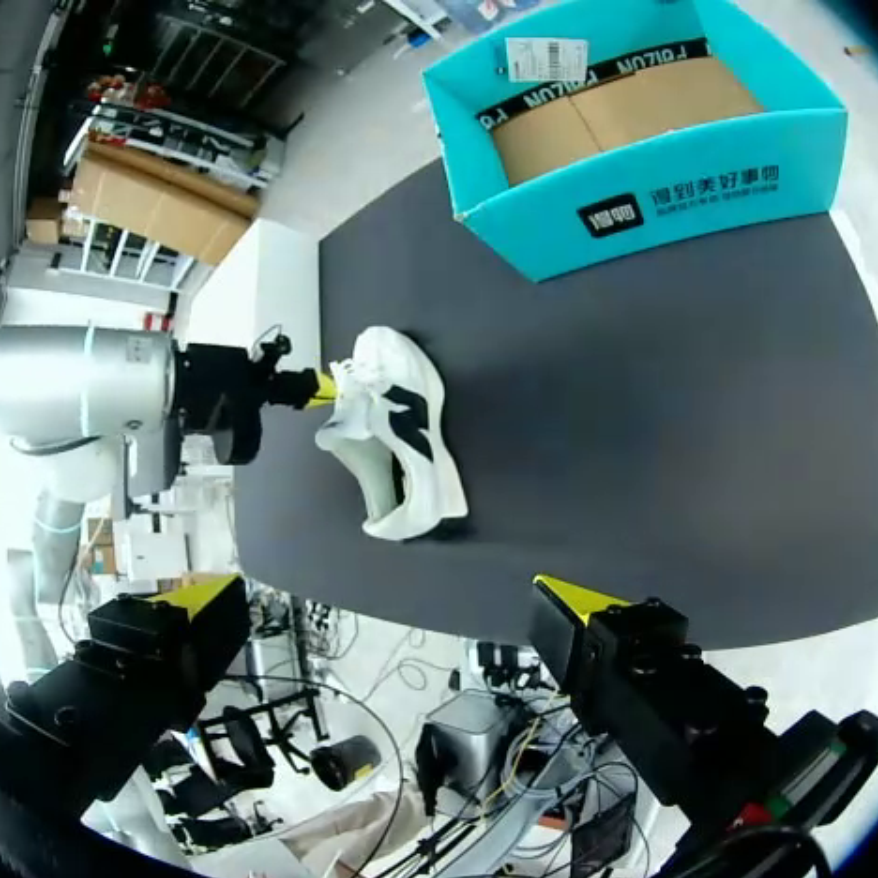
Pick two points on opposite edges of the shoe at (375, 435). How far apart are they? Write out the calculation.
Physical size ≈ 14.7 cm
Edges: (319, 447), (439, 423)
Apparent size = √((439 − 319)² + (447 − 423)²) = 122 px
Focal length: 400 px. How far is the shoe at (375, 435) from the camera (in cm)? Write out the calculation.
Distance from the camera = focal length × physical size ÷ apparent size = 400 × 14.7 ÷ 122 = 48.2 cm
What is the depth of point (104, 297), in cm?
394.7
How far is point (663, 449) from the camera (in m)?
0.313
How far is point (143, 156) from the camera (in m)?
2.153
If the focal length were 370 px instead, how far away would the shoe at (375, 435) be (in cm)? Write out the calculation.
Distance from the camera = focal length × physical size ÷ apparent size = 370 × 14.7 ÷ 122 = 44.6 cm
